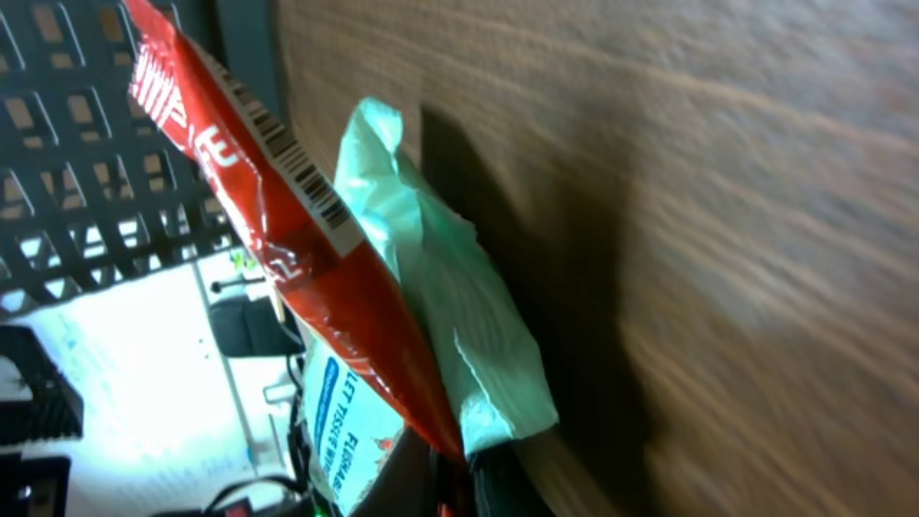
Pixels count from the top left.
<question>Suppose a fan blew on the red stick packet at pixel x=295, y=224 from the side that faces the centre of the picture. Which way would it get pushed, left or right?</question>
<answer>Left.</answer>
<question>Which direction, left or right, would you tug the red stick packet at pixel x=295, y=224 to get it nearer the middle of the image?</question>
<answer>Right.</answer>
